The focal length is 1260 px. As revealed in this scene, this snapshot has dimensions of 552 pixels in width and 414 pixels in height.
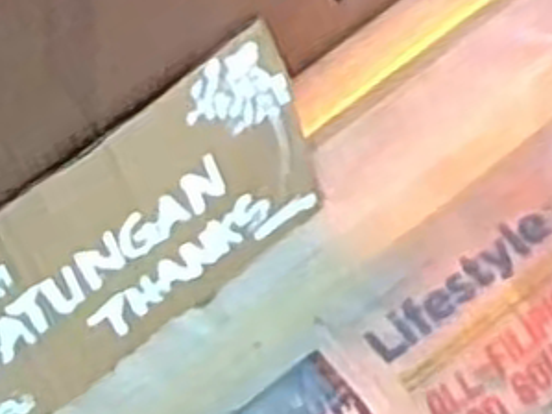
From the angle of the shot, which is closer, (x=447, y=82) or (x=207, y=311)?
(x=207, y=311)

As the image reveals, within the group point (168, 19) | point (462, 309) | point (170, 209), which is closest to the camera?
point (168, 19)

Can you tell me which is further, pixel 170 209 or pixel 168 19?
pixel 170 209

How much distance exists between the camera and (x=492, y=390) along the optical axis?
1.962ft

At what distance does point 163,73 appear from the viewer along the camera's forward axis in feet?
1.68

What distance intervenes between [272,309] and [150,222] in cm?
8.2

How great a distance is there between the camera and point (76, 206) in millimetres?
516

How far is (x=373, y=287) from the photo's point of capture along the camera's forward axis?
608 mm

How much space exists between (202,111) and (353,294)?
128mm

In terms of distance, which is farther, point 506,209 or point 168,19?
point 506,209

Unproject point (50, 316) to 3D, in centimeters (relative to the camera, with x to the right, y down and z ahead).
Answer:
(-9.6, 4.7, 53.2)

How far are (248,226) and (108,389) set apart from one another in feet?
0.33

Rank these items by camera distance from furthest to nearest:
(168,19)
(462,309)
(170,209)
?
(462,309) > (170,209) > (168,19)

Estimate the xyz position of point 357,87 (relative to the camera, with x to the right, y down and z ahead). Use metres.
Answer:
(0.040, -0.060, 0.645)

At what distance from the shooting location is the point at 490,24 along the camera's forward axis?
0.68 meters

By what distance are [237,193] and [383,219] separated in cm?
8.1

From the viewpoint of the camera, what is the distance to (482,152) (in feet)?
2.09

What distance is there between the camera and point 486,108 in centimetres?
65.0

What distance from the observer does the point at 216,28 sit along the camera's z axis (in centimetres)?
51.9

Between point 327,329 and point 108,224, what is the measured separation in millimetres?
127

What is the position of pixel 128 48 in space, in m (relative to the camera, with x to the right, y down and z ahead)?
(-0.055, -0.060, 0.472)

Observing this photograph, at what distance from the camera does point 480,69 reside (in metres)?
0.66

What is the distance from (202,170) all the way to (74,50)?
130 mm
